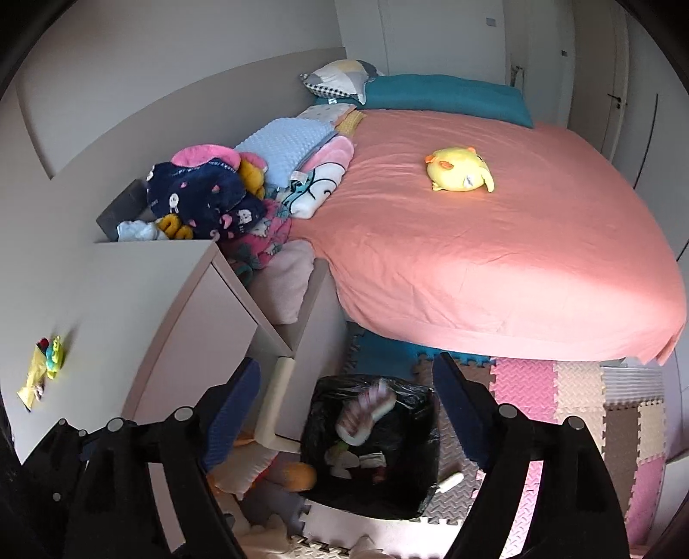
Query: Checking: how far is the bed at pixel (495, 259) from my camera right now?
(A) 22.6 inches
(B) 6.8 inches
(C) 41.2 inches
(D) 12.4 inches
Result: (A)
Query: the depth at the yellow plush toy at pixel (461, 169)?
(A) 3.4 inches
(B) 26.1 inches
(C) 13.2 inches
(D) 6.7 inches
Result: (B)
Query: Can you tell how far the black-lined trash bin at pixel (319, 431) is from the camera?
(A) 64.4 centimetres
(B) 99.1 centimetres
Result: (A)
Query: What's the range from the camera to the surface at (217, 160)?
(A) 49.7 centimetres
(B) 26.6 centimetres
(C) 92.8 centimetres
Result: (A)
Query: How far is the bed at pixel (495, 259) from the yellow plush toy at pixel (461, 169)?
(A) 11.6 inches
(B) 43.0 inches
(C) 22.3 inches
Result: (A)
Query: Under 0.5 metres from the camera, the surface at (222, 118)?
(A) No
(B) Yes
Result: (A)
